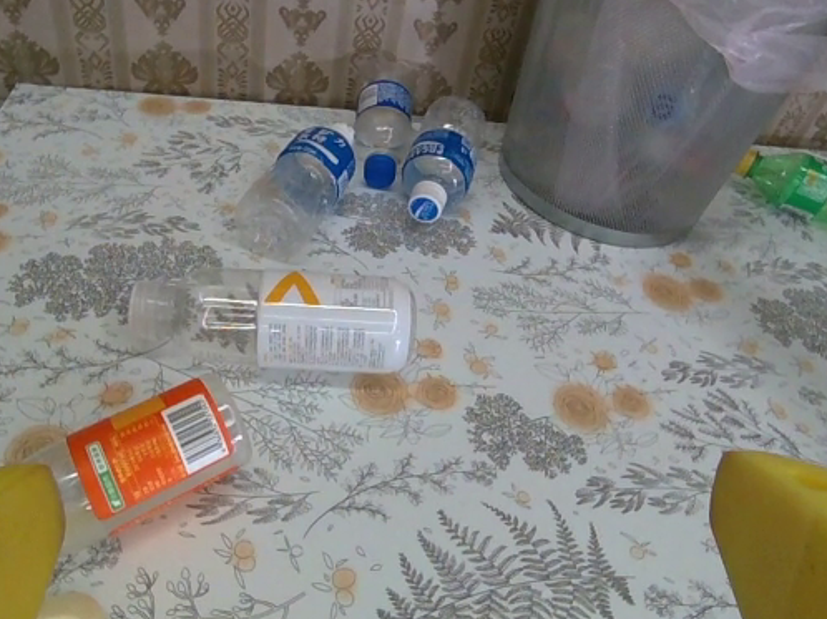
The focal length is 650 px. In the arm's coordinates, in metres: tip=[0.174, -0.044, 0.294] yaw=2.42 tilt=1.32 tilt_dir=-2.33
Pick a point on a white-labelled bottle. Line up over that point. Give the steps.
White-labelled bottle: pixel (304, 321)
Going straight down, the gripper lands: below the image
Offset right in the image ≈ -0.014 m
Offset up in the image ≈ 0.237 m
Image right, in the arm's axes = (cos(yaw), sin(yaw)) = (cos(2.42), sin(2.42)) = (-0.751, 0.661)
Image up, in the arm's axes = (-sin(yaw), cos(yaw)) = (-0.661, -0.751)
Move = offset right * image right + offset up * image up = -0.014 * (-0.751, 0.661) + 0.237 * (-0.661, -0.751) = (-0.146, -0.187) m
Target = tip + move = (0.174, -0.044) + (-0.146, -0.187) = (0.028, -0.231) m
Distance to move = sqrt((-0.146)^2 + (-0.187)^2) = 0.237 m
Lined up before moving (within 0.02 m)? 0.237 >= 0.02, so no
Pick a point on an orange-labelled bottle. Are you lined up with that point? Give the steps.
Orange-labelled bottle: pixel (140, 452)
Going straight down, the gripper lands: below the image
Offset right in the image ≈ -0.091 m
Offset up in the image ≈ 0.137 m
Image right, in the arm's axes = (cos(yaw), sin(yaw)) = (cos(2.42), sin(2.42)) = (-0.751, 0.661)
Image up, in the arm's axes = (-sin(yaw), cos(yaw)) = (-0.661, -0.751)
Move = offset right * image right + offset up * image up = -0.091 * (-0.751, 0.661) + 0.137 * (-0.661, -0.751) = (-0.022, -0.163) m
Target = tip + move = (0.174, -0.044) + (-0.022, -0.163) = (0.152, -0.207) m
Distance to move = sqrt((-0.022)^2 + (-0.163)^2) = 0.164 m
Lined up (within 0.02 m)? 0.164 >= 0.02, so no
